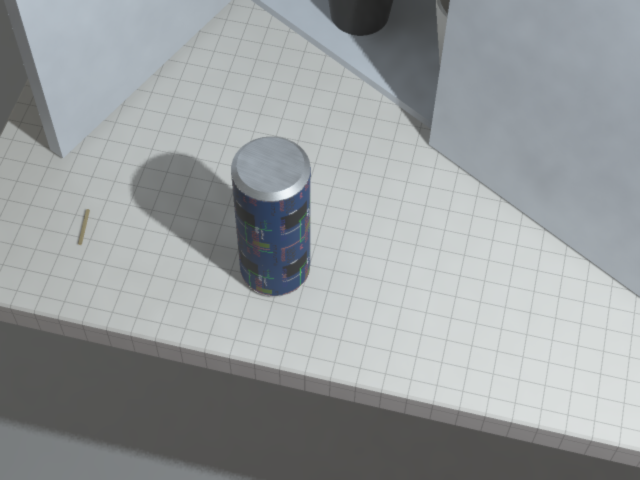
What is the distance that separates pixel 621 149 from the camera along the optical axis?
0.775 m

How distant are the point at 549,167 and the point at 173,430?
0.780 m

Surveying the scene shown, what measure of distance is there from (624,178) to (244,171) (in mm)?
259

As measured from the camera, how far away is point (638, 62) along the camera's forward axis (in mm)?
711

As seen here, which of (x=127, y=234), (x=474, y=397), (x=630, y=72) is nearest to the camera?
(x=630, y=72)

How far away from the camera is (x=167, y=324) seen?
856 mm

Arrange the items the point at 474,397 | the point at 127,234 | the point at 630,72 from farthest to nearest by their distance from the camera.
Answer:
the point at 127,234 > the point at 474,397 > the point at 630,72

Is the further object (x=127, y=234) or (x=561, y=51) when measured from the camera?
(x=127, y=234)

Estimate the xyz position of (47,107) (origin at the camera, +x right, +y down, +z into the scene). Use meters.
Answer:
(-0.206, -0.100, 0.878)

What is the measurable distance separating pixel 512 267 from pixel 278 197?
0.723 ft

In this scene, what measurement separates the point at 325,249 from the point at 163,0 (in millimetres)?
242

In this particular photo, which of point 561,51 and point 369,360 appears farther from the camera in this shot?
point 369,360

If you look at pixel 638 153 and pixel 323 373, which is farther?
pixel 323 373

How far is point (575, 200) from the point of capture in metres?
0.849

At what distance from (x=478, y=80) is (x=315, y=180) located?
0.529 feet

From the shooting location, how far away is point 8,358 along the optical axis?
5.015 ft

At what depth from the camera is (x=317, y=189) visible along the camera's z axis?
92.2 centimetres

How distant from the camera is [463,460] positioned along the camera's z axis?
4.785ft

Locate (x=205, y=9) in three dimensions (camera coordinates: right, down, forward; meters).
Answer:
(-0.098, -0.198, 0.997)

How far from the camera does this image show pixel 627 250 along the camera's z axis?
84.3 cm

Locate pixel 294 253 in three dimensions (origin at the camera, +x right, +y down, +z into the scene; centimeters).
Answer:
(-1.8, 1.0, 82.2)

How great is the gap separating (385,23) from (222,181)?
209 millimetres

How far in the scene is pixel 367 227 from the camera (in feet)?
2.963
